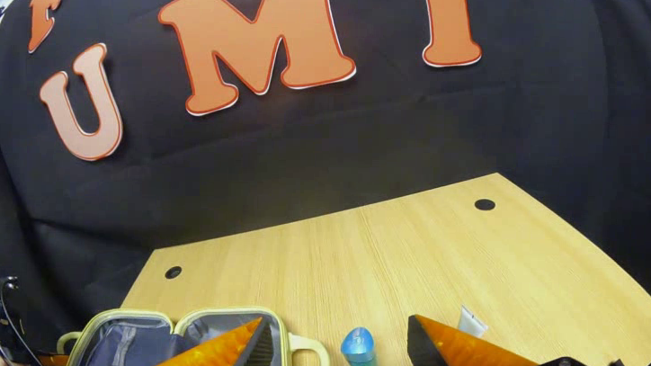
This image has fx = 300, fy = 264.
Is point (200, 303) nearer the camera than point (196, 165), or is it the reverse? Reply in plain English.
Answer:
The closer one is point (200, 303).
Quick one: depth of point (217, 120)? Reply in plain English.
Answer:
57.4 centimeters or so.
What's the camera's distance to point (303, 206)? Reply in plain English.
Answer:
73.0 centimeters from the camera.
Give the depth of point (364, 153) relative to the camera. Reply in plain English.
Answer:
66.5 centimeters or so.
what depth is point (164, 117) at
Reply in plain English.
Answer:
54.9 centimeters, roughly.
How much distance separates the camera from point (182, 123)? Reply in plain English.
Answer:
Around 56.5 centimeters.
